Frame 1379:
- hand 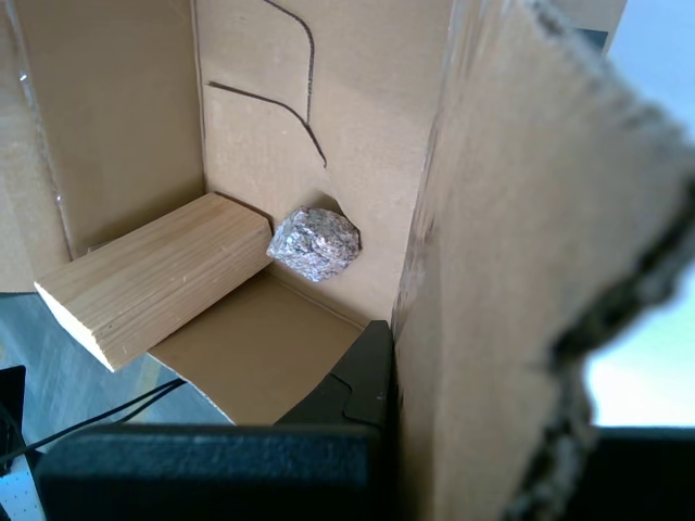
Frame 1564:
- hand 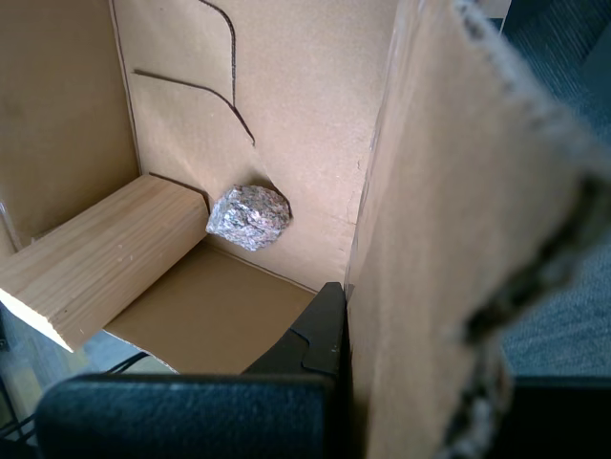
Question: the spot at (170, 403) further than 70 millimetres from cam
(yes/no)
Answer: no

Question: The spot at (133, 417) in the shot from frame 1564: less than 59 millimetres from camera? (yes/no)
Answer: yes

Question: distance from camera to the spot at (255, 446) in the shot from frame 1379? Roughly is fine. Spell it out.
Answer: thirty-two millimetres

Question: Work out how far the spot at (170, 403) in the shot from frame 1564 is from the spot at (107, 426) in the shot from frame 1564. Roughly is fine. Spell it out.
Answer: six millimetres

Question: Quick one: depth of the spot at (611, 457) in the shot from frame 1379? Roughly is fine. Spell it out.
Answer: thirty-four millimetres

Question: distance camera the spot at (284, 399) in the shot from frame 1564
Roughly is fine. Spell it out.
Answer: thirty-two millimetres

